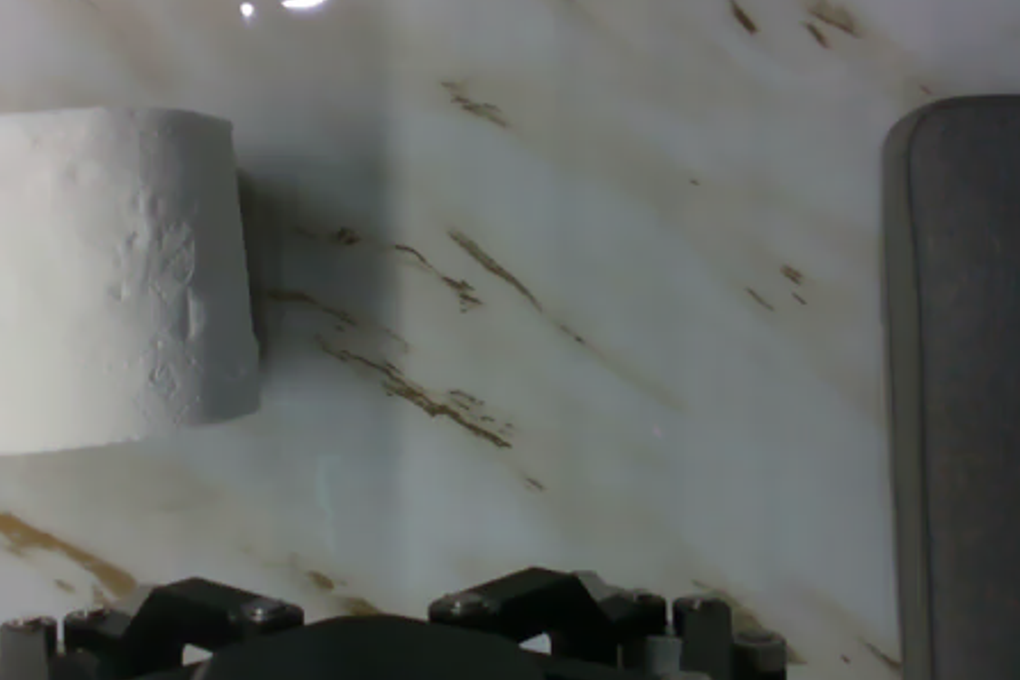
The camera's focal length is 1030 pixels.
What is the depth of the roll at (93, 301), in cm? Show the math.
True size ≈ 10.4 cm
Edge pixels: (73, 110), (109, 442)
Size in pixels = √((109 − 73)² + (442 − 110)²) = 334 px
Distance = focal length × true size / size in pixels = 1030 × 10.4 / 334 = 32.1 cm
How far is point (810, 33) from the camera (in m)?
0.428
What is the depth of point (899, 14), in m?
0.428
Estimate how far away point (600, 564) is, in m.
0.426
